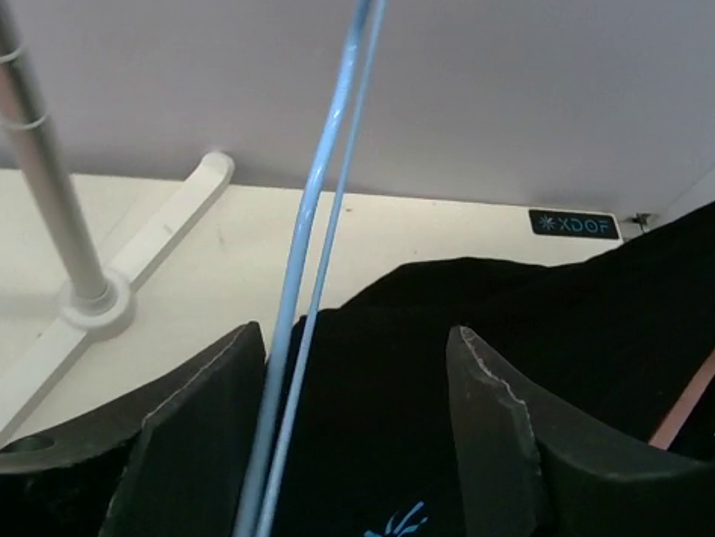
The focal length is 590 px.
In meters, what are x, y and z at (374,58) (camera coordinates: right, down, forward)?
(0.014, -0.176, 0.496)

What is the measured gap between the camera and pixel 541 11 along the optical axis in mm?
465

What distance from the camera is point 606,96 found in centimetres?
54.6

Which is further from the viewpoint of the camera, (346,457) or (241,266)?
(241,266)

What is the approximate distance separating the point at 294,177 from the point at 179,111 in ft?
0.447

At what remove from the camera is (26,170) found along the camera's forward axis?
1.089ft

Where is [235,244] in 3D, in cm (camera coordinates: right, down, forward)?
(-11.8, -2.3, 57.9)

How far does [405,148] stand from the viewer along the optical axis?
597 mm

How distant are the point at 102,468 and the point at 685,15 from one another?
21.74 inches

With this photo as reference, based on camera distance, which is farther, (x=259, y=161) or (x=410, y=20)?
(x=259, y=161)

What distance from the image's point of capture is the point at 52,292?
0.521m

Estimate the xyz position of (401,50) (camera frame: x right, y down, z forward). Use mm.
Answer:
(37, -181, 493)

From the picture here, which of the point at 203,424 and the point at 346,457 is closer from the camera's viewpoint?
the point at 203,424

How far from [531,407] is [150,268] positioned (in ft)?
1.634

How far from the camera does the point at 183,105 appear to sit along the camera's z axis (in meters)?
0.536

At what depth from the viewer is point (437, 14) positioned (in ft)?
1.521

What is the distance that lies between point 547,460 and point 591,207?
69.3 cm

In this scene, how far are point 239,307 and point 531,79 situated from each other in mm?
335

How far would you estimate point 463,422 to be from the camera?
12.5cm

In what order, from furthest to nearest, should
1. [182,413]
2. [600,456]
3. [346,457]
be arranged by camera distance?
[346,457]
[182,413]
[600,456]

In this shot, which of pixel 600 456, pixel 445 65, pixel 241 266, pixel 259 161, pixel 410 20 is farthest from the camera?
pixel 259 161

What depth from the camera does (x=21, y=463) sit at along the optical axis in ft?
0.210

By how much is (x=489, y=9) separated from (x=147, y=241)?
0.353 m
